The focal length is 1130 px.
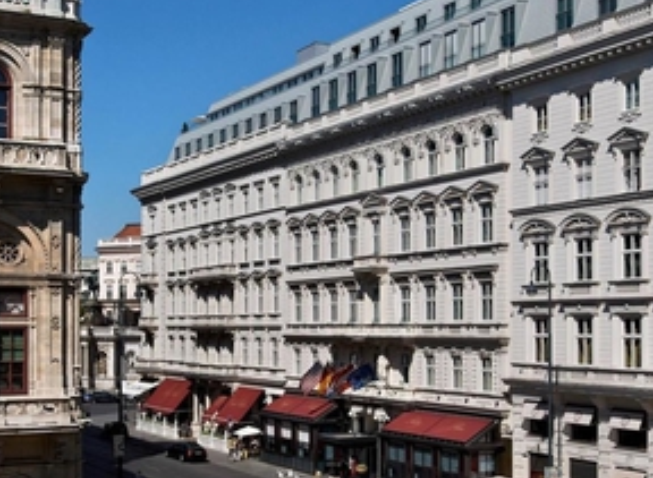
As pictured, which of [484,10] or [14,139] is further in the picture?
[484,10]

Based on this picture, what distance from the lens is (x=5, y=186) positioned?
35.3 meters

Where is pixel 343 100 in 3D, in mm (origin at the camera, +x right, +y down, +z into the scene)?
(1075, -8834, 72262)

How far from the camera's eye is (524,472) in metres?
53.5

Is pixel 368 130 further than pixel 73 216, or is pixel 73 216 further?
pixel 368 130

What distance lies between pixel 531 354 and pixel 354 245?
1693 cm

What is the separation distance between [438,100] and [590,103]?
10821mm

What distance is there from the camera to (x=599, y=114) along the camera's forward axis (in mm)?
49949

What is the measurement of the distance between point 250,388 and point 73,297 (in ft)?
145

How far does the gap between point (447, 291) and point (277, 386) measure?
20.4 m

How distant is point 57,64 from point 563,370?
26.5 metres

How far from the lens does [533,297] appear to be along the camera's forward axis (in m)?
53.4

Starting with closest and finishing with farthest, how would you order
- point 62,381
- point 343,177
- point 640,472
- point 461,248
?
point 62,381
point 640,472
point 461,248
point 343,177

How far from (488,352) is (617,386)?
10.1 m

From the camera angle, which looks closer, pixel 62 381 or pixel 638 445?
pixel 62 381

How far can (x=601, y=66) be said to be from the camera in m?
50.0

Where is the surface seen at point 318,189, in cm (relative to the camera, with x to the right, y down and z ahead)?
(-52, -317, 7188)

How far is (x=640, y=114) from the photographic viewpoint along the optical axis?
1889 inches

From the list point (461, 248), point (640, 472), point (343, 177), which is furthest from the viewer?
point (343, 177)

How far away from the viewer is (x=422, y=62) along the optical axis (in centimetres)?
6487

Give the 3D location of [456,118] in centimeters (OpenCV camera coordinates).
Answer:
(680, -627, 5917)

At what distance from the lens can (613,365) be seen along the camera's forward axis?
48.4m

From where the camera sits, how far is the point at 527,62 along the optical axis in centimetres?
5392
